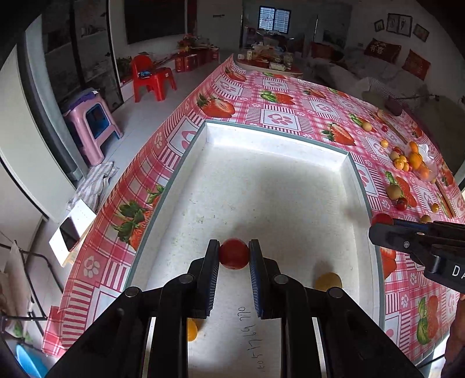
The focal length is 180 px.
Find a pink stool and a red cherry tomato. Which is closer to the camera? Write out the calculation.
Pink stool: pixel (93, 125), depth ≈ 89.5 cm
Red cherry tomato: pixel (234, 253), depth ≈ 11.3 cm
Compare the depths: 11.3 < 89.5
Closer to the camera: red cherry tomato
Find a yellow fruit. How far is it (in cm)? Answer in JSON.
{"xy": [328, 281], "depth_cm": 12.0}
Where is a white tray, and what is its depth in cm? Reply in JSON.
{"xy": [261, 186], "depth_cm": 20.3}
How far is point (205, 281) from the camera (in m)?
0.081
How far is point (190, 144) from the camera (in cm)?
18.9
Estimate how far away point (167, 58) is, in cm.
199.2
